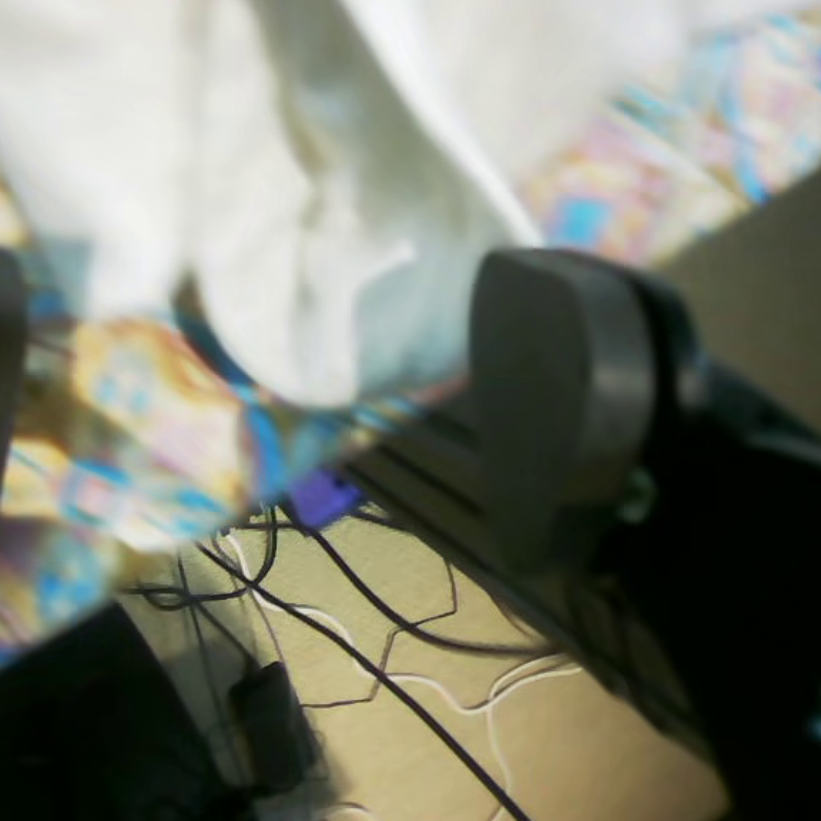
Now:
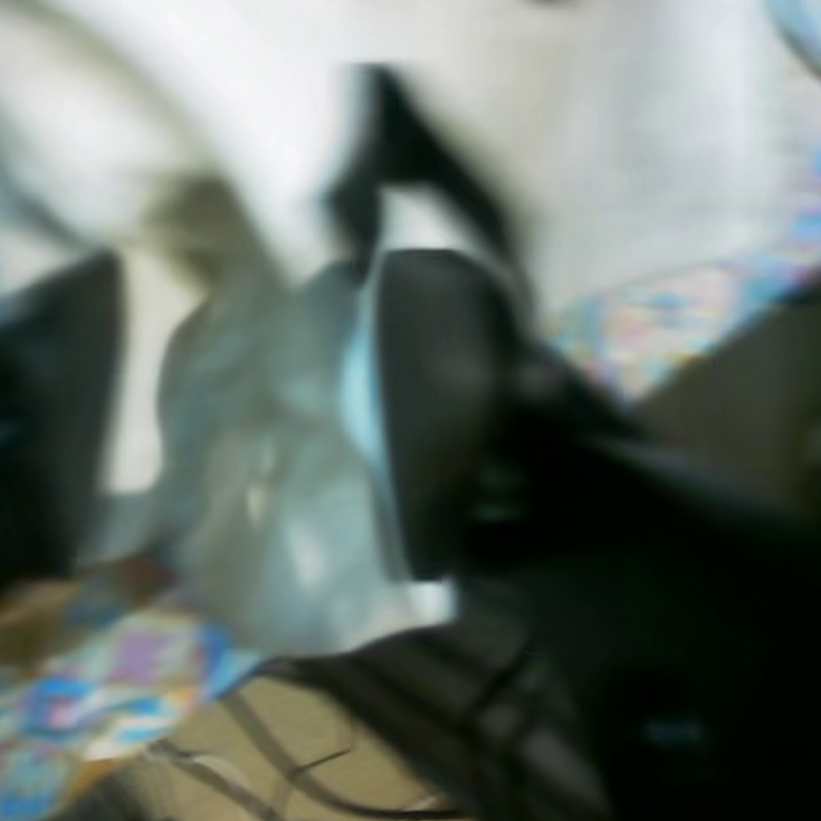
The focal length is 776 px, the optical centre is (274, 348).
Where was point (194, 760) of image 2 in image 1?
[299, 612]
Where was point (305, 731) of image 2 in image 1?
[411, 593]
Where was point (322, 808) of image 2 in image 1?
[426, 662]
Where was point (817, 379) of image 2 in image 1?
out of view
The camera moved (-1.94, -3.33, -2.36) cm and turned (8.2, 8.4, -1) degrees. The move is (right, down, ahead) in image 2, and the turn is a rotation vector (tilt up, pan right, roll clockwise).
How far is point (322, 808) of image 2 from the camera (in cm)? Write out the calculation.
Match in image 1: (426, 662)
Lens distortion: small
Without the rotation = (426, 662) rotated by (-8.2, -8.4, 1) degrees = (310, 795)
Shift in y = 795 − 808 = -13 px
Pixels from centre = 795 − 348 = 447 px
Depth = (focal length × move down − pixels from centre × move ahead) ÷ shift = (776 × (-3.33) − 447 × (-2.36)) ÷ (-13) = (-2584.08 − (-1054.92)) ÷ (-13) = -1529.16 ÷ (-13) = 117.6 cm
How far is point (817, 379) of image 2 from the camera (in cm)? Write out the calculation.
Match in image 1: out of view, so can't triangulate
Depth by eye ≈ 181.2 cm
